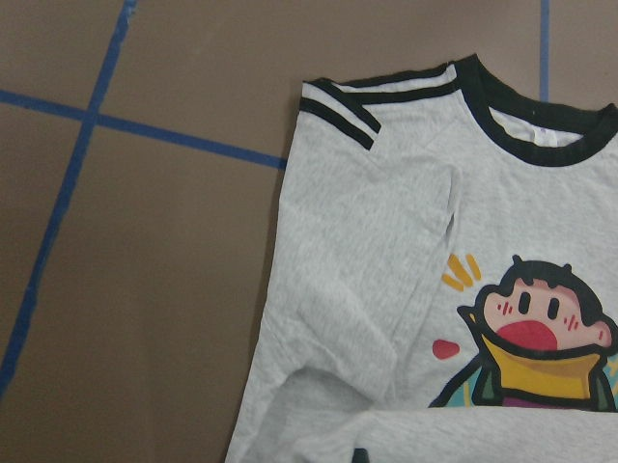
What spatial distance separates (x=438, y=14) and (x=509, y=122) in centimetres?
13.0

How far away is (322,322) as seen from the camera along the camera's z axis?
34.6 centimetres

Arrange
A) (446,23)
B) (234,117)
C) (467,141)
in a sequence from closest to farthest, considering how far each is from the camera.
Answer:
(234,117)
(467,141)
(446,23)

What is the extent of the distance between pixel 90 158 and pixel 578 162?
43.9cm

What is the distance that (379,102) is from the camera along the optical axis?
0.41 m

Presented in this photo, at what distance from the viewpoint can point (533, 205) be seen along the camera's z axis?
16.24 inches

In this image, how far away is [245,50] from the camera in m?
0.40

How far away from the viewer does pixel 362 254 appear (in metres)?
0.37

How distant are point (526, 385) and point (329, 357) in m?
0.17

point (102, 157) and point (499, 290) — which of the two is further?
point (499, 290)

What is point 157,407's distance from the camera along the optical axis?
314mm

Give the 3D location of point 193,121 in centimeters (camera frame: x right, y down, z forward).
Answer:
(-9.6, -9.4, 37.2)

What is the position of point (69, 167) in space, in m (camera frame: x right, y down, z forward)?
(-0.184, -0.051, 0.344)

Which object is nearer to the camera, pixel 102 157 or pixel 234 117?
pixel 102 157

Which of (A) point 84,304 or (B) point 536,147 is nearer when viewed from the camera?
(A) point 84,304

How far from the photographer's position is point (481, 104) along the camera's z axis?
430 mm

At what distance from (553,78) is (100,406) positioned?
1.650 ft

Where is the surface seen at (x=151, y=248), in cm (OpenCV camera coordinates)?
(-12.0, 1.1, 34.0)

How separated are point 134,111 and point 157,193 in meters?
0.07

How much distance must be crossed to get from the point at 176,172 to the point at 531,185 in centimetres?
31.8

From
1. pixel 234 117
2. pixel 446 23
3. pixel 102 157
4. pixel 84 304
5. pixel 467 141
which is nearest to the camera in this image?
pixel 84 304

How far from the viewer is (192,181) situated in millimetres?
359

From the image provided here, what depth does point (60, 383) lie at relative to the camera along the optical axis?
1.007 feet
